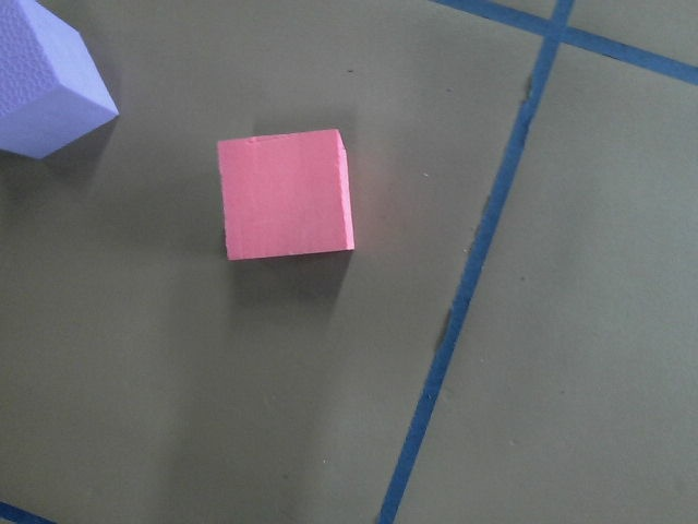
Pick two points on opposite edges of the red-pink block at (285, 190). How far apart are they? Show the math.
True size ≈ 6.0 cm
Edge pixels: (280, 135), (291, 255)
Size in the image = √((291 - 280)² + (255 - 135)²) = 121 px
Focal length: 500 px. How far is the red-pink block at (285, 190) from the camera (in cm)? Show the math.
Distance = focal length × true size / size in the image = 500 × 6.0 / 121 = 24.8 cm
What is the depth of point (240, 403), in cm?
31.8
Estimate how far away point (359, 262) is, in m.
0.312
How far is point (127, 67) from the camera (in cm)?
31.9
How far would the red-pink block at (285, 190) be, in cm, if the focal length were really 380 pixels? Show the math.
Distance = focal length × true size / size in the image = 380 × 6.0 / 121 = 18.8 cm
